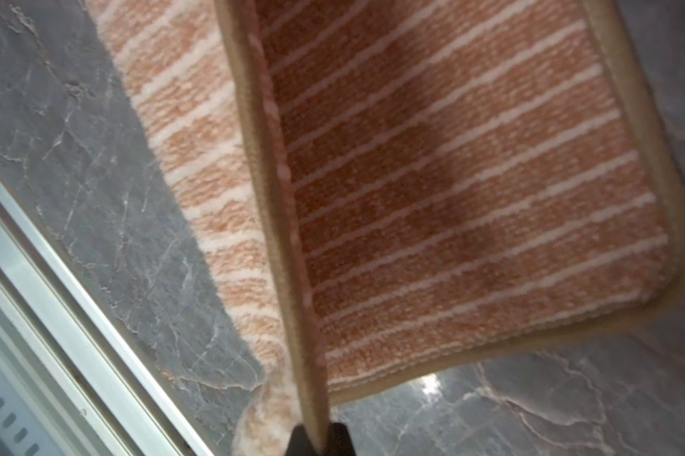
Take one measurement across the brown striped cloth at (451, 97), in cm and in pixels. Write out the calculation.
Physical span: about 16.2 cm
Endpoints: (173, 190), (626, 40)
Span in the image = sqrt((626 - 173)^2 + (190 - 40)^2) = 477 px
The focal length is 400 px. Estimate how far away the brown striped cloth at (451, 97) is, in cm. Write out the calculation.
Depth = focal length * physical span / span in the image = 400 * 16.2 / 477 = 13.6 cm
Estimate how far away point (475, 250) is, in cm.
13.5
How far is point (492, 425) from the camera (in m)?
0.150
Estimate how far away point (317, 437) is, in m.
0.085
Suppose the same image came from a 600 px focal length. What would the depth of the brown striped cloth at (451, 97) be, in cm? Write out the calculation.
Depth = focal length * physical span / span in the image = 600 * 16.2 / 477 = 20.4 cm
